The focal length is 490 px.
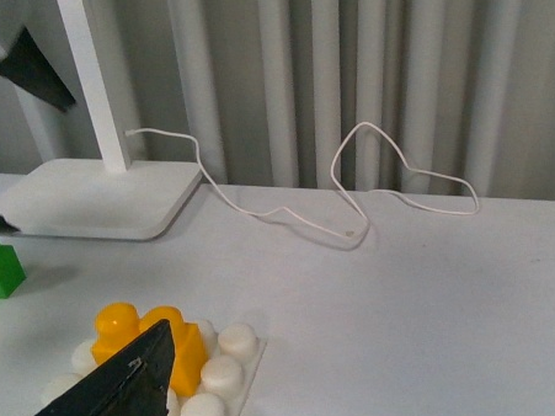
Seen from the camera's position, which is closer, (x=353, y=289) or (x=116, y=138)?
(x=353, y=289)

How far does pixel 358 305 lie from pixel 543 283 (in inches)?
6.53

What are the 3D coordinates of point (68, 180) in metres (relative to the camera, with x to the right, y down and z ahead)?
(-0.254, -0.033, 0.624)

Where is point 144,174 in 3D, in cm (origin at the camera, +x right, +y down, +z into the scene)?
(-16.3, -4.1, 62.4)

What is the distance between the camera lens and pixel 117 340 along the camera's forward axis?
306mm

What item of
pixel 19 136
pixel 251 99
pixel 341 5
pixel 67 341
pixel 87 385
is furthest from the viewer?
pixel 19 136

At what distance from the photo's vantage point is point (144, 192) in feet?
1.904

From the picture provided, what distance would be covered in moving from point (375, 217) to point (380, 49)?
7.02 inches

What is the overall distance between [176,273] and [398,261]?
0.679 feet

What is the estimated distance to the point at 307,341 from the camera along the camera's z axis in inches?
14.71

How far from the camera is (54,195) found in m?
0.589

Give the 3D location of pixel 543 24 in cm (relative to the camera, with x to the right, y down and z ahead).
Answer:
(27.4, -19.0, 48.4)

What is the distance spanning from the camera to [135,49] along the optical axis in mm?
621

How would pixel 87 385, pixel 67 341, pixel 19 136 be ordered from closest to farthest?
1. pixel 87 385
2. pixel 67 341
3. pixel 19 136

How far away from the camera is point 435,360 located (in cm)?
34.6

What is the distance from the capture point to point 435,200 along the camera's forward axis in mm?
550

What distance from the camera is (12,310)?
17.05 inches

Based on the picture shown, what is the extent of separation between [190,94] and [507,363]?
0.459 m

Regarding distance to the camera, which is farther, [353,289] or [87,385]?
[353,289]

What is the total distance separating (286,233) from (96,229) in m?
0.193

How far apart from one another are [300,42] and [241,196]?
18.9 centimetres

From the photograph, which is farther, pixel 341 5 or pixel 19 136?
pixel 19 136

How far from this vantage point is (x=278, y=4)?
527mm
